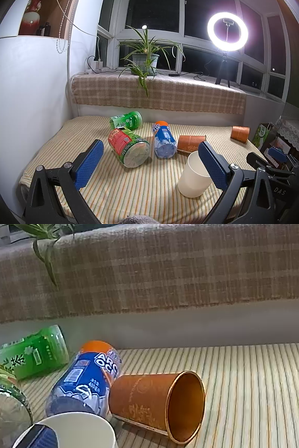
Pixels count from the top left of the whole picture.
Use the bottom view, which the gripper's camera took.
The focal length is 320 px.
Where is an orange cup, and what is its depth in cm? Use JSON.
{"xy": [158, 404], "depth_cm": 28.9}
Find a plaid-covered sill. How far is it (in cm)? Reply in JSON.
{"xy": [184, 259], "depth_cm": 47.5}
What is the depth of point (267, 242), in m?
0.452
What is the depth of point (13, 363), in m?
0.434
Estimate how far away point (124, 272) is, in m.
0.491
